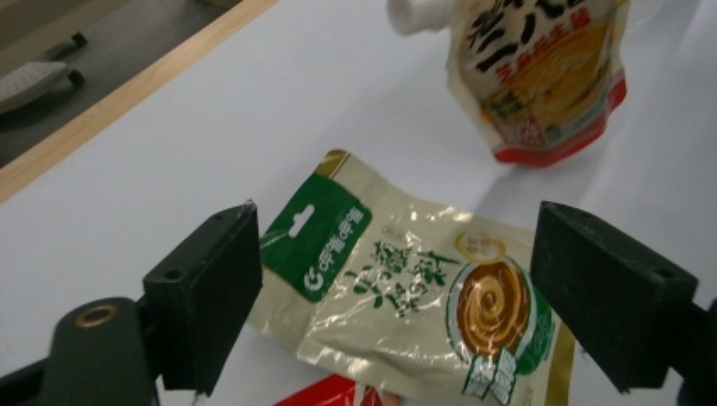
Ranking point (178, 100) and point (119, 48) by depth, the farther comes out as point (119, 48).
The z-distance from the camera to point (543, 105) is 7.7in.
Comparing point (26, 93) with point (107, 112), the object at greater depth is point (26, 93).
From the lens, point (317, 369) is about 8.0in away.
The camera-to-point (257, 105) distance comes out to 13.3in.
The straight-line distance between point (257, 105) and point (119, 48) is 69.8in.
